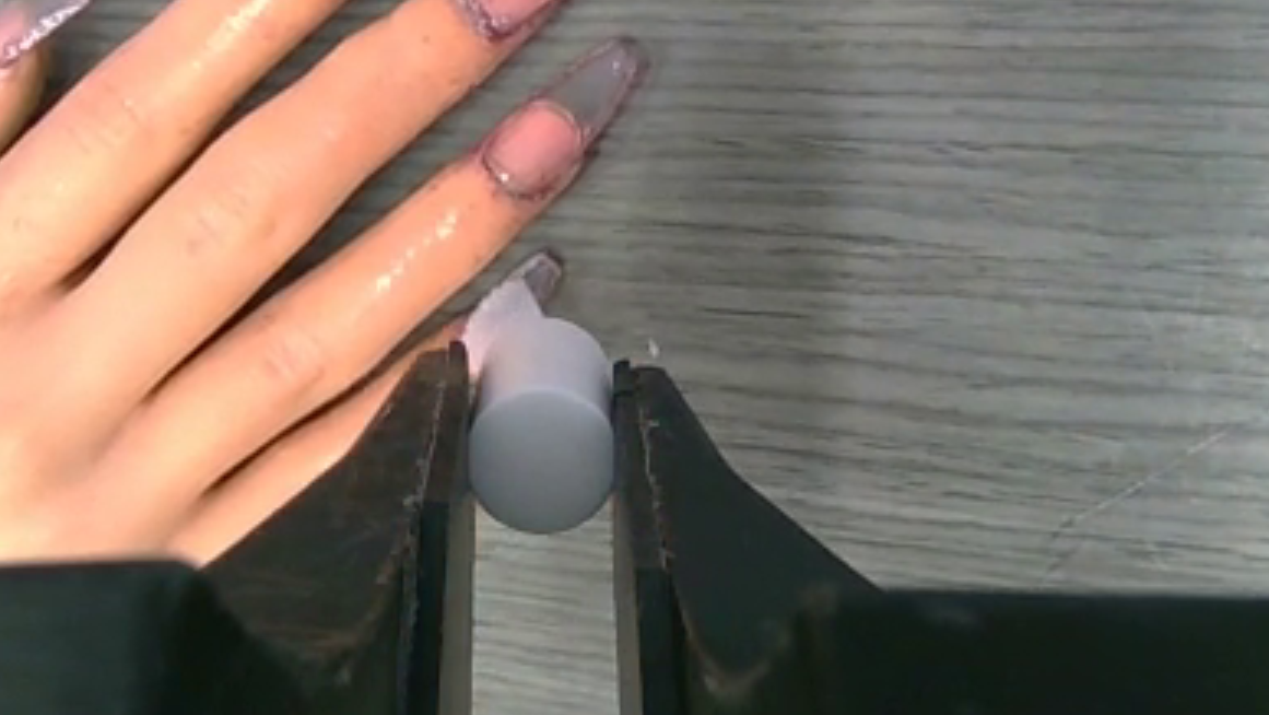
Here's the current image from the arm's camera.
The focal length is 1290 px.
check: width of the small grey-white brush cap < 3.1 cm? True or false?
true
